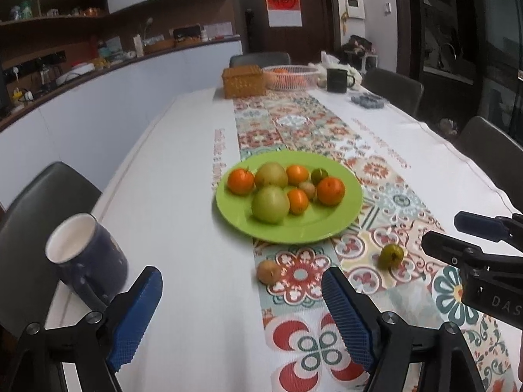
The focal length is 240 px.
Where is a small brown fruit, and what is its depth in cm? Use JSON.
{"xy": [269, 272], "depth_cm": 24.0}
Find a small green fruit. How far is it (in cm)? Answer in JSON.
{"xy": [391, 256], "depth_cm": 22.9}
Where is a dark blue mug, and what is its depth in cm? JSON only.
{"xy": [88, 255], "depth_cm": 21.1}
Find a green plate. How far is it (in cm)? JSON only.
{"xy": [337, 223], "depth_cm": 28.4}
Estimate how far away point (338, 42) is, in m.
1.761
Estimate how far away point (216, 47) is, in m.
1.569
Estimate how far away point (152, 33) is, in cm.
161.5
